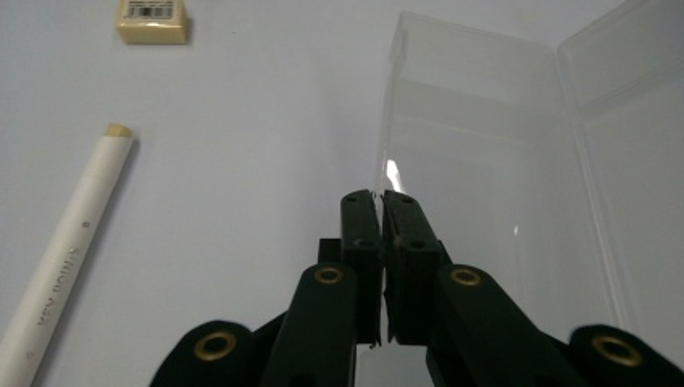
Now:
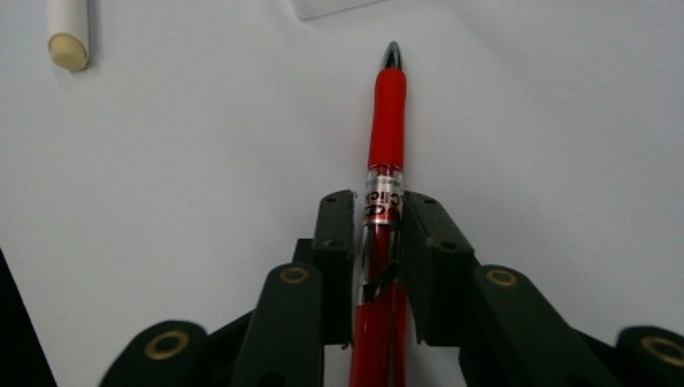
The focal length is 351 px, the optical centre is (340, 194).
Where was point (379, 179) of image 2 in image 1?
moved
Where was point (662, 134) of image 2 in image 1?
out of view
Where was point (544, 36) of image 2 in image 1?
out of view
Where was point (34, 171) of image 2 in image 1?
out of view
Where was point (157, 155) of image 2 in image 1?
out of view
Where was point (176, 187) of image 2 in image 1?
out of view
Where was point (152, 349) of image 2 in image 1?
on the gripper
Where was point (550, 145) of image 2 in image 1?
out of view
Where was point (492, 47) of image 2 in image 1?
out of view
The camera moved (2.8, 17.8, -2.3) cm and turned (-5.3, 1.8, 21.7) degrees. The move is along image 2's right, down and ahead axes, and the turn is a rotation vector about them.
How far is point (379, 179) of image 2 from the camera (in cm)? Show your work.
Match in image 1: it moved, so can't triangulate
Depth by eye ≈ 9.7 cm
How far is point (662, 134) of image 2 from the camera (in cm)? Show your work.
Match in image 1: out of view, so can't triangulate
Depth by eye ≈ 12.9 cm
